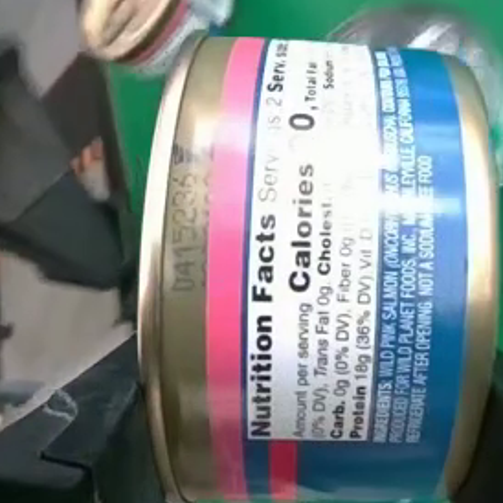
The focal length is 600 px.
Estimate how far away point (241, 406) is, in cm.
7.7
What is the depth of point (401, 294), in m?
0.073
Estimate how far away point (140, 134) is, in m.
0.362
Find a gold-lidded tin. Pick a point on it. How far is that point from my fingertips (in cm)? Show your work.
Where the fingertips would meet: pixel (307, 347), depth: about 10.9 cm
Gold-lidded tin: pixel (320, 213), depth: about 7.4 cm
Forward = object depth - fingertip depth = 7.4 - 10.9 = -3.5 cm
Right of the fingertips: about -0.2 cm
Down from the fingertips: about -2.2 cm
Distance = sqrt(forward^2 + right^2 + down^2) = sqrt((-3.5)^2 + (-0.2)^2 + (-2.2)^2) = 4.1 cm
